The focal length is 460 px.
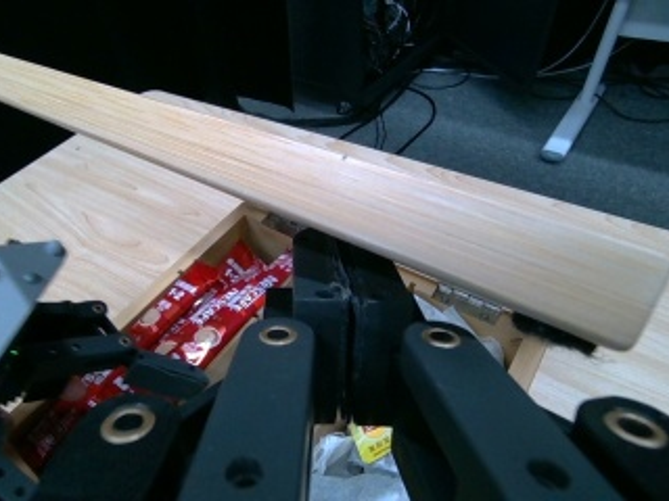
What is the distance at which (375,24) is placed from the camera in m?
1.64

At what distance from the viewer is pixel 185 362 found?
23.1 centimetres

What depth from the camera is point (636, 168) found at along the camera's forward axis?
1421 millimetres

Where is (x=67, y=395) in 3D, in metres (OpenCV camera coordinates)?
(-0.153, 0.083, 0.247)

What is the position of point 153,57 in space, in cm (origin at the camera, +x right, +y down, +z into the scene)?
(-51.4, -54.9, 124.4)

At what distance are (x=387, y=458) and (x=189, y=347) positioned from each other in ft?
0.40

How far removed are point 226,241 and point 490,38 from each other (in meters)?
1.62

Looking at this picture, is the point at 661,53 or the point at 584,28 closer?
the point at 584,28

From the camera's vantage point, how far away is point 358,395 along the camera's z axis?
81 millimetres

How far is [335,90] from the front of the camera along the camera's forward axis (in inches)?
68.69

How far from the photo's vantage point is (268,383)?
2.40 inches

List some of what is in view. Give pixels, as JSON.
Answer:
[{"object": "box lid", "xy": [293, 182]}]

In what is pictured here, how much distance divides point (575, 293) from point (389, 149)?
1560mm

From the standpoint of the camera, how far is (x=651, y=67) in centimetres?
178.6

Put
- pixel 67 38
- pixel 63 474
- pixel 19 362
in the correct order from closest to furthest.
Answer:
pixel 63 474 < pixel 19 362 < pixel 67 38

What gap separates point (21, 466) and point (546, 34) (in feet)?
5.30

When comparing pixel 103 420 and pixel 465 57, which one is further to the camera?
pixel 465 57

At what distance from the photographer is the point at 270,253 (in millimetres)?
349
